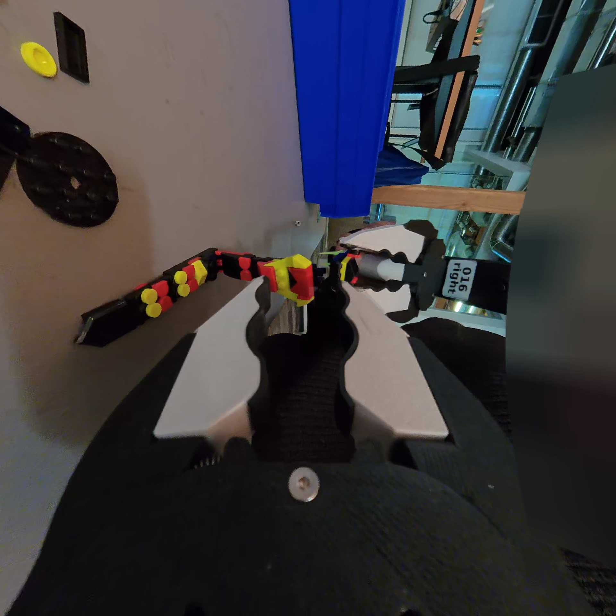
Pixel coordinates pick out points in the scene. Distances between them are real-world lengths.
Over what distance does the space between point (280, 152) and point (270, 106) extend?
0.044 metres

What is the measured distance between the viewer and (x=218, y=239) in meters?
0.199

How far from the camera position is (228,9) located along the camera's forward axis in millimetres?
166

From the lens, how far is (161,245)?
5.71 inches

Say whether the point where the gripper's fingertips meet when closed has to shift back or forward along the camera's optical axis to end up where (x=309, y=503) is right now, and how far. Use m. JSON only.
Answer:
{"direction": "back", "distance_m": 0.105}

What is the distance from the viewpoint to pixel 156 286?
0.445ft

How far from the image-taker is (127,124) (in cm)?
11.5

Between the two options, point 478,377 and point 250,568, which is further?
point 478,377

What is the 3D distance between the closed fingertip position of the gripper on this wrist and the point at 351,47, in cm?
26.1

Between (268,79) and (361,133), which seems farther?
(361,133)

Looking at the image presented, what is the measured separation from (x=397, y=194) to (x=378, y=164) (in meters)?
1.020

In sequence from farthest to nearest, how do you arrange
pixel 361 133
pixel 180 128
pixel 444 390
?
1. pixel 361 133
2. pixel 180 128
3. pixel 444 390

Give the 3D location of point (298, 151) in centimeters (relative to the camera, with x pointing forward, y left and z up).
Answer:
(34.0, 1.3, 20.6)

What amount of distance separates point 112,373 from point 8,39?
0.406 feet

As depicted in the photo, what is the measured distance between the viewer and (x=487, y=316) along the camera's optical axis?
3.268m

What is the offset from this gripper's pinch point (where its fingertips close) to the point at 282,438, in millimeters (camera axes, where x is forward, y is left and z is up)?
(58, 21, -121)

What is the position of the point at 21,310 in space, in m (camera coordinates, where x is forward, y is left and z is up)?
(0.090, 0.100, -0.001)

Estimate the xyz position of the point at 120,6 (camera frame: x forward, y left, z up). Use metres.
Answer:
(0.105, 0.076, 0.122)

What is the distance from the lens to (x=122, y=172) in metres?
0.116

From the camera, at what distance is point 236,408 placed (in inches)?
2.67

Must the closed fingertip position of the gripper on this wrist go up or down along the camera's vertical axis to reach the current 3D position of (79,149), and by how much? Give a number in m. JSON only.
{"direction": "up", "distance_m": 0.044}

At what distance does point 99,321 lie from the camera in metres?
0.112

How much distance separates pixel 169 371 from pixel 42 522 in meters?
0.102

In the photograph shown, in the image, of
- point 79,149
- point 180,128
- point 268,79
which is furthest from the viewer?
point 268,79

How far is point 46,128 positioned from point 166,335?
107mm

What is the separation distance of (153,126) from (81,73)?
0.115ft

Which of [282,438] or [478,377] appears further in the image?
[478,377]
